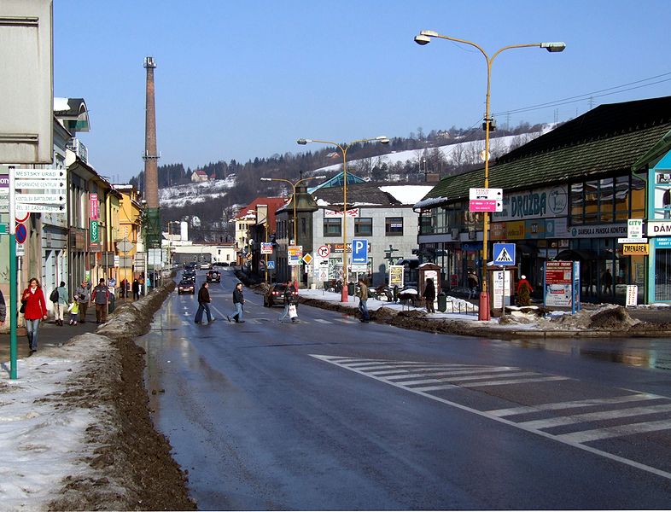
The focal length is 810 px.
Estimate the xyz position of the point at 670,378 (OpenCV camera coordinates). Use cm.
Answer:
(633, 232, 1523)

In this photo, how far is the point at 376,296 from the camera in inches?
2079

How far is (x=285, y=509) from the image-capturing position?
708 cm

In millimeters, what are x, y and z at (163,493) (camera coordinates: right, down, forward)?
(-1553, 2147, 7277)

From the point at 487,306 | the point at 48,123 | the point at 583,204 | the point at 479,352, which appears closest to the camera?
the point at 48,123

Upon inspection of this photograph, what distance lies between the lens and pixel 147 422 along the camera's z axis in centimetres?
1107

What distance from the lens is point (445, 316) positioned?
34688 millimetres

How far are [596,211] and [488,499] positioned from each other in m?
37.1

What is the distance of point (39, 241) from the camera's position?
107 ft

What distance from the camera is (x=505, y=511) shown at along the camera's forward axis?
6.87 meters

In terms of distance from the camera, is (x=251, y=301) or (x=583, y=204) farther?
(x=251, y=301)

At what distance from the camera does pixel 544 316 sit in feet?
103

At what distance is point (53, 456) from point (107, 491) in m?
1.66

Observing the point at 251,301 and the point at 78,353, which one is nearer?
the point at 78,353

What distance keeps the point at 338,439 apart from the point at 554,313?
23903mm

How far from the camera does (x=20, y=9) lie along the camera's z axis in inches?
399

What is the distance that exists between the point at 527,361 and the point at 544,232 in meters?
30.3

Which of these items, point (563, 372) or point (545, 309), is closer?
point (563, 372)

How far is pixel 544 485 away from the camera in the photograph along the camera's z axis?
7684 mm

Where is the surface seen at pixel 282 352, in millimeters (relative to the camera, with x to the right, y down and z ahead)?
(-1389, 2542, 21328)

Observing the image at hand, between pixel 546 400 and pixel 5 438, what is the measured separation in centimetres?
787

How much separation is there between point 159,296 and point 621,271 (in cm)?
3822

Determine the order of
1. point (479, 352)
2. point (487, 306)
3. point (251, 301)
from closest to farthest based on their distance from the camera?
point (479, 352), point (487, 306), point (251, 301)
